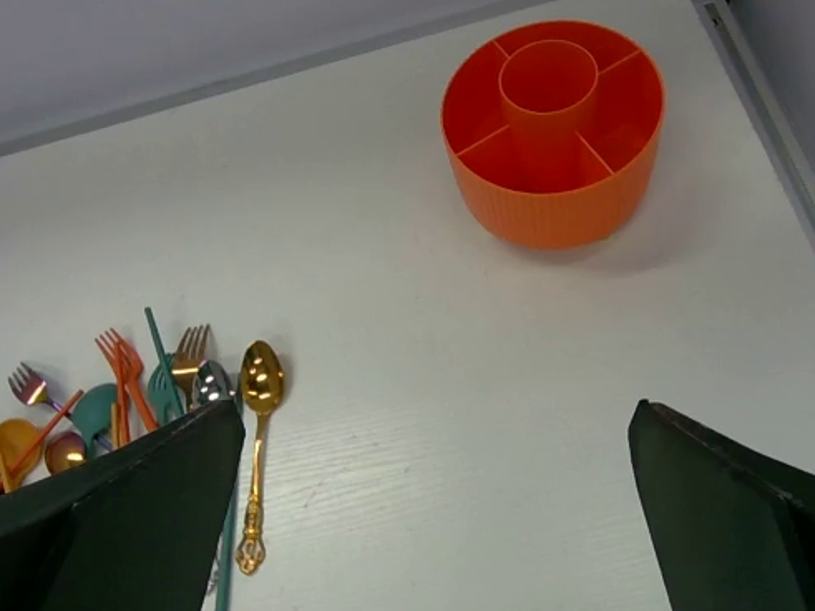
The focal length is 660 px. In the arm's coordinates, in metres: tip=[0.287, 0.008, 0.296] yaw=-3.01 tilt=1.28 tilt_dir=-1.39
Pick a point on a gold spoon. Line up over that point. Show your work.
Gold spoon: pixel (256, 449)
Where the gripper would land: (522, 546)
Offset right in the picture ≈ -0.187 m
Offset up in the picture ≈ 0.071 m
Picture right, in the arm's axes = (cos(yaw), sin(yaw)) = (cos(-3.01), sin(-3.01)) = (-0.991, -0.131)
Picture up, in the arm's axes = (-sin(yaw), cos(yaw)) = (0.131, -0.991)
Move = offset right * picture right + offset up * picture up = -0.187 * (-0.991, -0.131) + 0.071 * (0.131, -0.991) = (0.195, -0.046) m
Target = tip + move = (0.287, 0.008) + (0.195, -0.046) = (0.482, -0.038) m
Distance to move = sqrt(0.195^2 + (-0.046)^2) = 0.200 m
Lined up already (within 0.02 m)? 0.200 >= 0.02, so no
